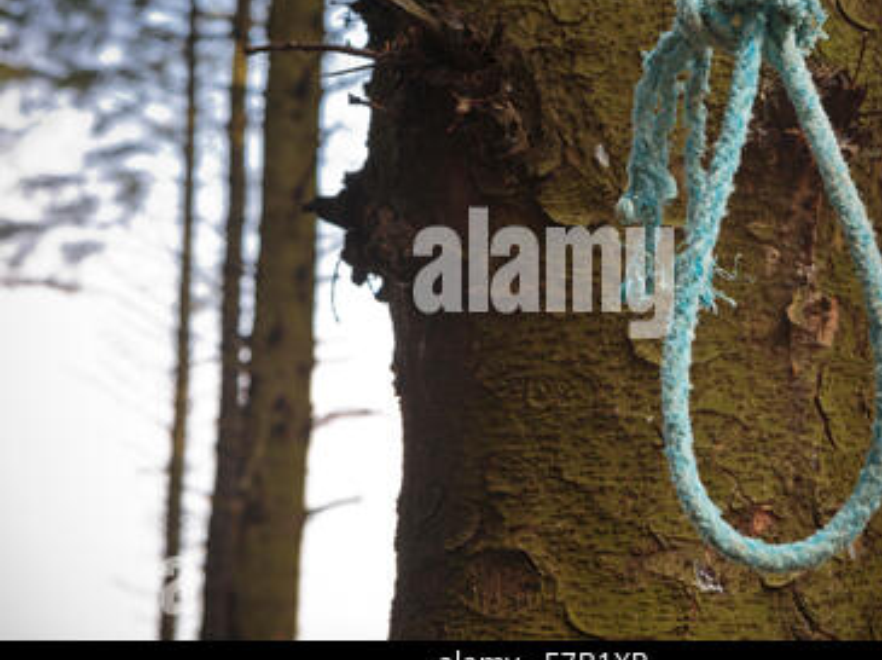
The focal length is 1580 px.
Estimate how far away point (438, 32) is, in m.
0.940
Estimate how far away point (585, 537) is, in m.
0.915
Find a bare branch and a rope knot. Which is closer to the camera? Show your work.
Bare branch: at (310, 49), depth ≈ 94.5 cm
Rope knot: at (745, 1), depth ≈ 79.6 cm
Compare the depths: 79.6 < 94.5
Closer: rope knot
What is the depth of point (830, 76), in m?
0.954
